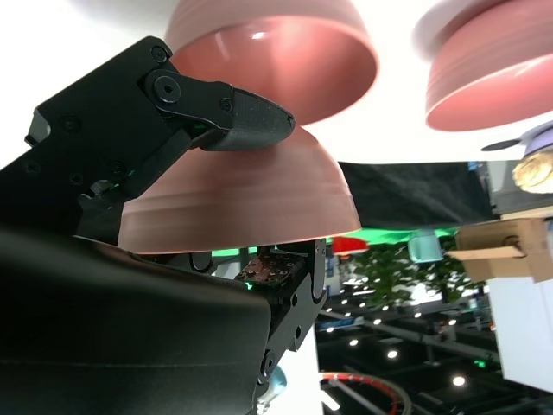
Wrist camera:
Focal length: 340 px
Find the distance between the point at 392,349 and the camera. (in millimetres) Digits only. 4805
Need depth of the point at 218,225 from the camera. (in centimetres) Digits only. 11.6
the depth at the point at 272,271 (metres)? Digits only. 0.126
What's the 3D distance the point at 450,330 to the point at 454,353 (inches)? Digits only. 15.0
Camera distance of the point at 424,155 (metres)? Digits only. 0.548
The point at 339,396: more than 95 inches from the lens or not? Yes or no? yes
